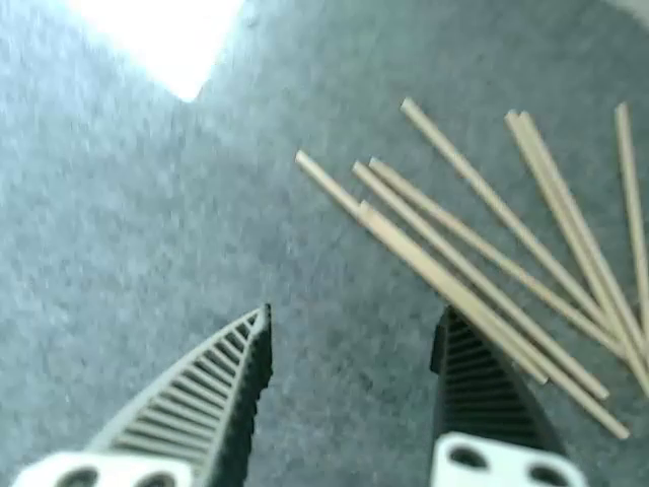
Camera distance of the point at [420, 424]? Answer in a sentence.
The depth is 24.8 centimetres.
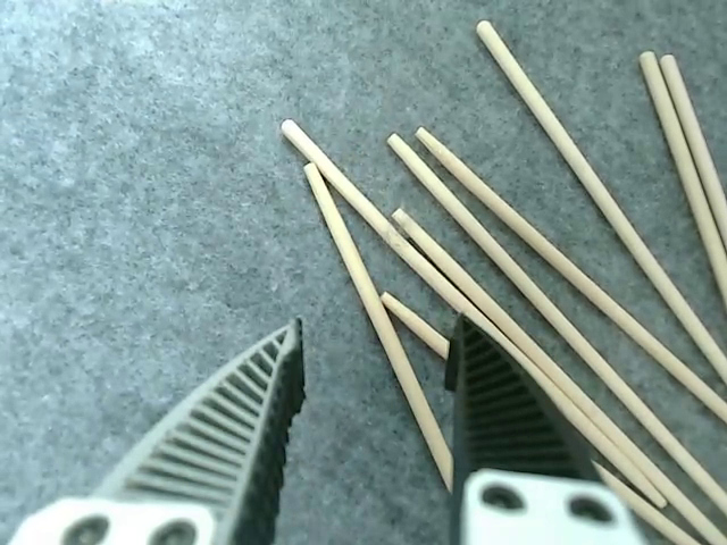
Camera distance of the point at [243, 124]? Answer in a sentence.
The depth is 18.0 centimetres.
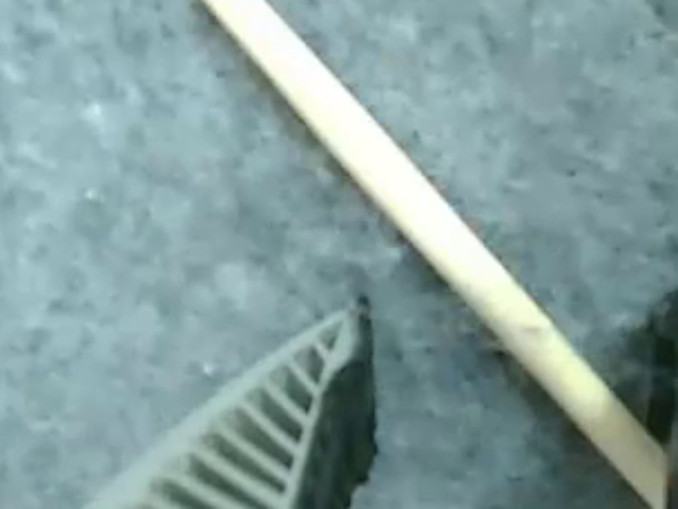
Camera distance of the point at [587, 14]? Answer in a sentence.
The depth is 10.5 centimetres.
